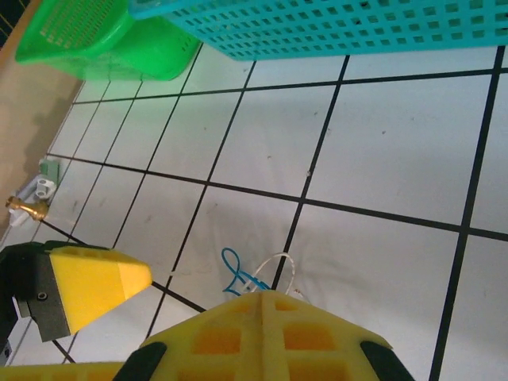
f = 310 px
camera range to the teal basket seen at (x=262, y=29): 24 cm.
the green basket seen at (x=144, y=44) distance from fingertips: 32 cm.
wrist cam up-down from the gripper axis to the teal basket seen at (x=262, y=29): Up by 8 cm.
